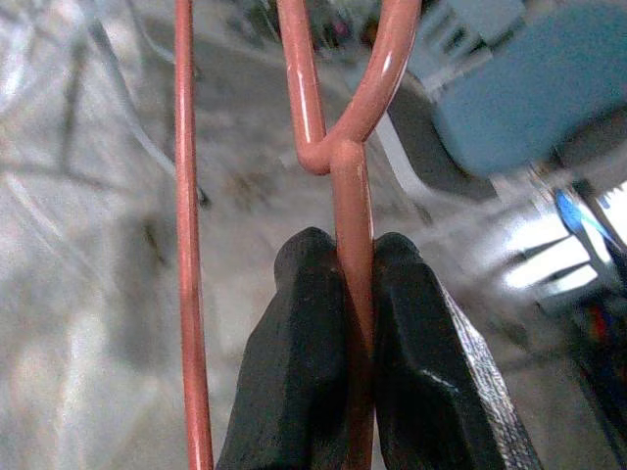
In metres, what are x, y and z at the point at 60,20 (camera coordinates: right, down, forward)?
(-0.686, -0.573, 1.095)

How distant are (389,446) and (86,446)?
2.519 feet

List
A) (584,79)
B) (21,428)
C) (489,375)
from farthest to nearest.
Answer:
(584,79) > (21,428) > (489,375)

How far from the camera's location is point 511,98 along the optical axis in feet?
2.91

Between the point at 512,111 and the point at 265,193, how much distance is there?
669 millimetres

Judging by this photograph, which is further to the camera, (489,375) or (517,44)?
(517,44)

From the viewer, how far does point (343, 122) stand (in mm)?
81

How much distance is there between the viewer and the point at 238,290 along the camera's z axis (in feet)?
3.10

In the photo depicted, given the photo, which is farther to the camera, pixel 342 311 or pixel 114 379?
pixel 114 379

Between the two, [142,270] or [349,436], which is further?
[142,270]

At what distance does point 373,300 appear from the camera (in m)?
0.07

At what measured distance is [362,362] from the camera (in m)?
0.07

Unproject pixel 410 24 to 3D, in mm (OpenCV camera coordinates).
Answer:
(19, -40, 78)

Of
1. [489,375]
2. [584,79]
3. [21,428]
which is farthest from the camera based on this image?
[584,79]

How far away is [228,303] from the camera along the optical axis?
0.92m

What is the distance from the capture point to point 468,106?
0.94 meters

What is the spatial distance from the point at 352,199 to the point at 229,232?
37.55 inches

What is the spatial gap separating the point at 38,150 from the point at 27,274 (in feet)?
0.94

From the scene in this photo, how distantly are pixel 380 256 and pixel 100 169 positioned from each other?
972mm

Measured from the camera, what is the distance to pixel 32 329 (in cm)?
69.3

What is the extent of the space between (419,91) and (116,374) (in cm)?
97.0

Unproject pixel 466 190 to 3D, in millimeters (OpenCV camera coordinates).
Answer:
(353, -90, 909)

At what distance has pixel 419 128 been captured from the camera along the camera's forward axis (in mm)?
948
